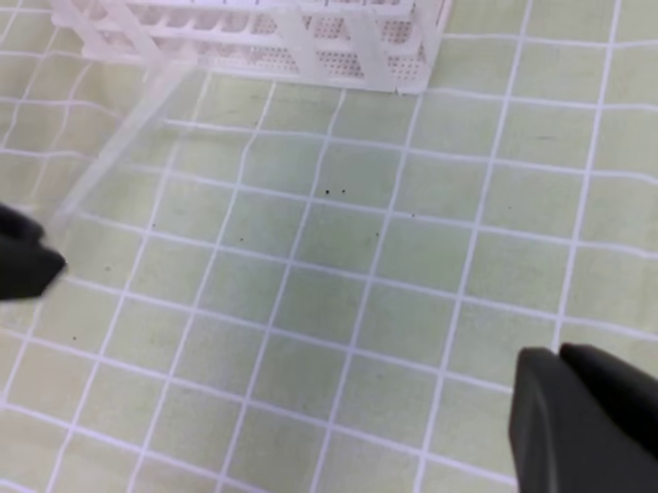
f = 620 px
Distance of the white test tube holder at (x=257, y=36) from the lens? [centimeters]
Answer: 36.3
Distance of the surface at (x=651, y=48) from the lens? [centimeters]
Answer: 33.5
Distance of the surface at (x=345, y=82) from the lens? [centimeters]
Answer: 37.4
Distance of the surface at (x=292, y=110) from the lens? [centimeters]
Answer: 38.3
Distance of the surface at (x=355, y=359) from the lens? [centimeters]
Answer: 32.0
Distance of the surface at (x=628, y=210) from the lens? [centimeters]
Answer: 30.9
